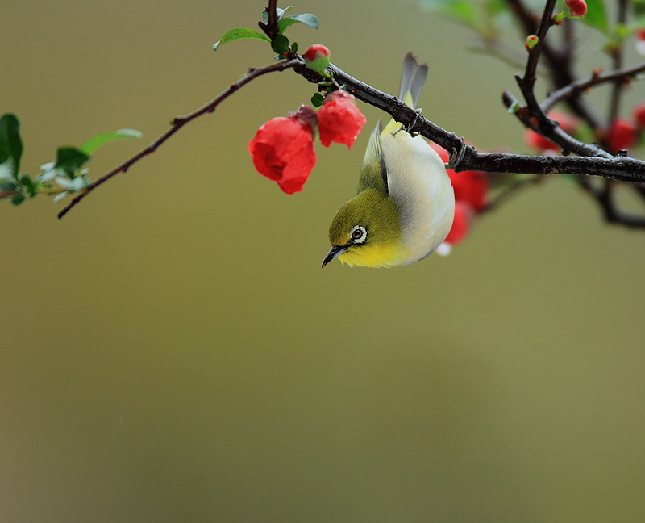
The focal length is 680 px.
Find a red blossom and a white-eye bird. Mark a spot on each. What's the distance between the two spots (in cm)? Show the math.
Red blossom: pixel (284, 152), depth ≈ 25.2 cm
White-eye bird: pixel (395, 195), depth ≈ 30.0 cm
Gap across the image ≈ 4.8 cm
Depth gap = 30.0 − 25.2 = 4.8 cm
Straight-line distance = √(gap across the image² + depth gap²) = √(4.8² + 4.8²) = 6.8 cm
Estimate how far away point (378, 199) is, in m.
0.296
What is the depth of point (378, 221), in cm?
28.9
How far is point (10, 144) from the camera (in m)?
0.286
